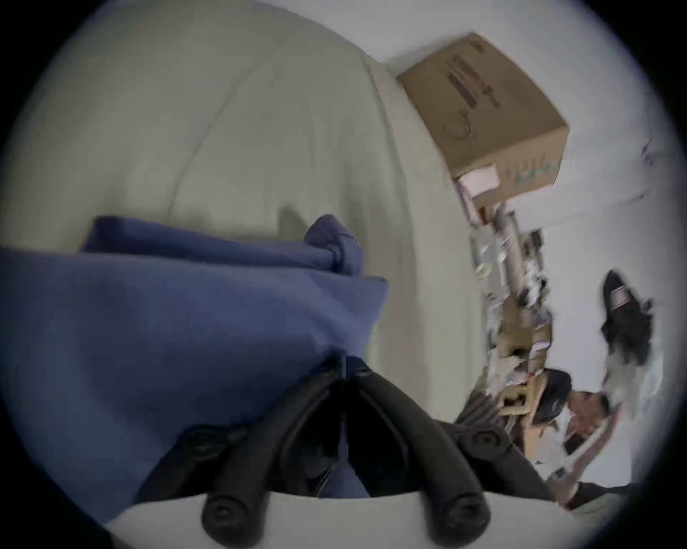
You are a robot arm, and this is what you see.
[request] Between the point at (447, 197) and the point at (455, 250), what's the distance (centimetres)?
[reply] About 15.0cm apart.
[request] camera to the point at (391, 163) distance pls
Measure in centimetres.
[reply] Somewhere near 23.7cm.
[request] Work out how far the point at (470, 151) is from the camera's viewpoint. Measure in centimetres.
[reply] Maybe 50.1cm.
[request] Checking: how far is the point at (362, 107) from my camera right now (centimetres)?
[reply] 22.8cm.
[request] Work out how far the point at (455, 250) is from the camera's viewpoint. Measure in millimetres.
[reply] Its depth is about 357mm.
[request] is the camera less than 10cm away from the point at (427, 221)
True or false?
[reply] false
